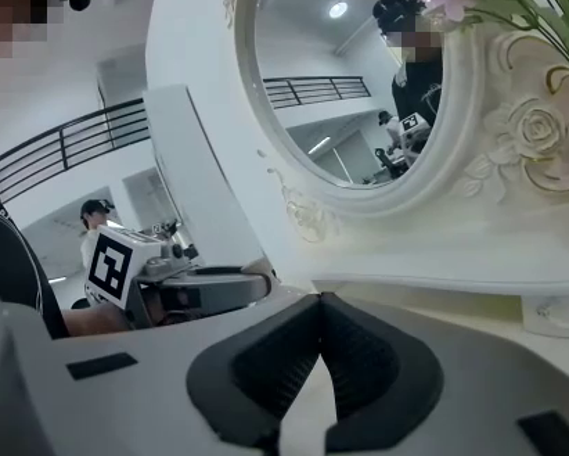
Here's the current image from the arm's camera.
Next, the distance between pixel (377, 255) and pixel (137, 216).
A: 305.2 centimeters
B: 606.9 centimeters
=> A
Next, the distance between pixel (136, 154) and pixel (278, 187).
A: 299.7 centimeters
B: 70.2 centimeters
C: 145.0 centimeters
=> A
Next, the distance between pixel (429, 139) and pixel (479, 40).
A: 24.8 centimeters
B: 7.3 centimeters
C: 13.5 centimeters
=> C
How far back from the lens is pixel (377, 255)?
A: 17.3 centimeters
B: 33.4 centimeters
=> B
